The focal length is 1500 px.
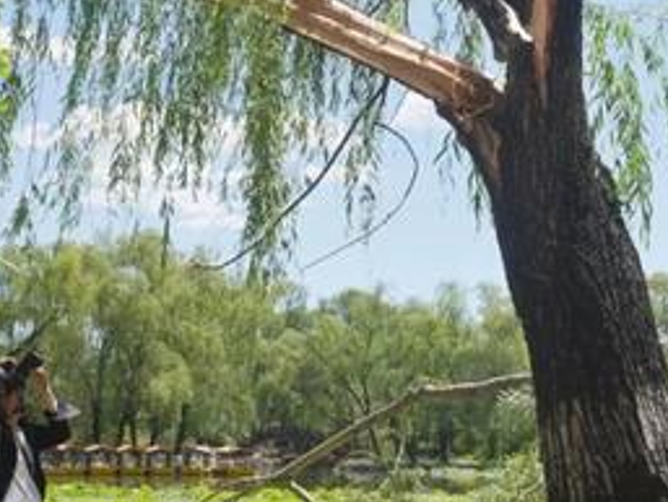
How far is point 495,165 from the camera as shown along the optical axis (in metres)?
4.84

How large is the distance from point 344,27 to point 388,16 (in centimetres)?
81

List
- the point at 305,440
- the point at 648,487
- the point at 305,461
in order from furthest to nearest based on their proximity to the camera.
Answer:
the point at 305,440, the point at 305,461, the point at 648,487

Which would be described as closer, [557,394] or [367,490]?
[557,394]

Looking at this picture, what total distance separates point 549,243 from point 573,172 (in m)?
0.24

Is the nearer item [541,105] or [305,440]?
[541,105]

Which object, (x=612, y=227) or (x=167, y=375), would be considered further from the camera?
(x=167, y=375)

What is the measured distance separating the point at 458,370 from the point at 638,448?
3167 centimetres

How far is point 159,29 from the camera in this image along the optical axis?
5.24 m

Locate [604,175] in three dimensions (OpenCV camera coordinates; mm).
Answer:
(885, -247, 4907)

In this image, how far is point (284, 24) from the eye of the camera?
460 centimetres

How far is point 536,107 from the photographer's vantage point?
15.6ft

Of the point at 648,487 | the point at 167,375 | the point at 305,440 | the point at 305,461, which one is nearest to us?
the point at 648,487

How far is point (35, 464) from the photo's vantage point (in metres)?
4.83

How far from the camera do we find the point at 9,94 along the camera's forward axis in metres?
5.48

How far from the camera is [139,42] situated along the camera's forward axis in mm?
5277

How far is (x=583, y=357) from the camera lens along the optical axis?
456cm

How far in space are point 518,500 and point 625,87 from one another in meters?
1.74

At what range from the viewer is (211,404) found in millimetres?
31884

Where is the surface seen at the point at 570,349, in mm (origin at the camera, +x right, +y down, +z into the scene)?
(716, 298, 4565)

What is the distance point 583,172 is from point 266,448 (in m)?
35.5

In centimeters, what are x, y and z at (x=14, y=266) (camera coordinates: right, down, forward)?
(-109, 5, 515)

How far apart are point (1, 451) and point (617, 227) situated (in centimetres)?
205
